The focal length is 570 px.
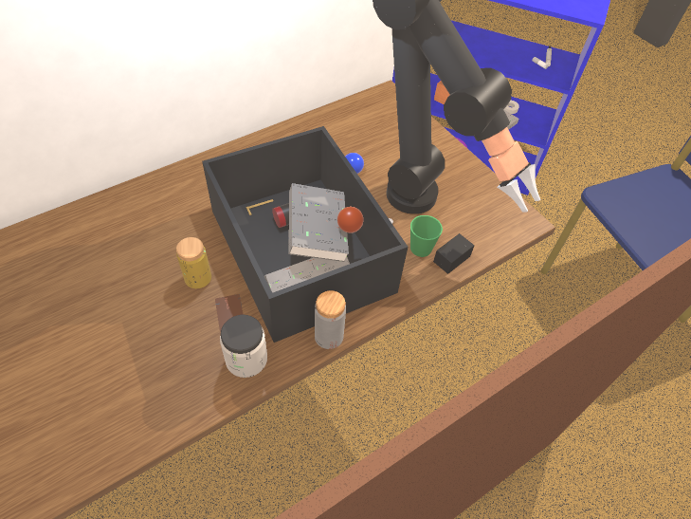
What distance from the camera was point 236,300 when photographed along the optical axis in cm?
124.5

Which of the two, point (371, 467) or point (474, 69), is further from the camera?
point (474, 69)

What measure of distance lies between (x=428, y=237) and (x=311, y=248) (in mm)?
324

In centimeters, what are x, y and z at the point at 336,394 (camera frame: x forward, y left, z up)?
(194.3, 2.9, -46.1)

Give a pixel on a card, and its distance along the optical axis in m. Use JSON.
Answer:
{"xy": [227, 308], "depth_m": 1.231}

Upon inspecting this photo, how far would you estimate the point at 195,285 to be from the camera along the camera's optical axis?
4.070 ft

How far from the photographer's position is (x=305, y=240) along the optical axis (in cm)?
118.6

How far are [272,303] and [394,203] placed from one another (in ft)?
1.603

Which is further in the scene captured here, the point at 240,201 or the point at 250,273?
the point at 240,201

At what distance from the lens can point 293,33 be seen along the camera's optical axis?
142.5 cm

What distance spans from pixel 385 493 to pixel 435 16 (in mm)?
851

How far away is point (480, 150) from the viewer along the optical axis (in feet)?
8.835

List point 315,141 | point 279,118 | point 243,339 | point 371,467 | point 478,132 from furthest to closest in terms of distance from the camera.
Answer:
point 279,118
point 315,141
point 478,132
point 243,339
point 371,467

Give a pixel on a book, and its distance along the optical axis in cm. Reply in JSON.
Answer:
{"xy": [317, 223], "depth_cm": 122.4}

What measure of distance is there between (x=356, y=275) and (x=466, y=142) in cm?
178.3

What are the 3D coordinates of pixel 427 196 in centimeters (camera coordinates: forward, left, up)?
(141.3, -20.3, 15.6)

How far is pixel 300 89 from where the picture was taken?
5.156 ft

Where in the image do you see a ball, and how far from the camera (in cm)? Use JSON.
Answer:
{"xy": [350, 219], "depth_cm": 119.2}

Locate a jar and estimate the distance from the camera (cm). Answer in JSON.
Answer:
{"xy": [193, 262], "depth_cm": 117.9}

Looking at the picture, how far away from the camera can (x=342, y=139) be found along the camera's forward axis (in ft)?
5.166

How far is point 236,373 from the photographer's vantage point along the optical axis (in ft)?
3.685
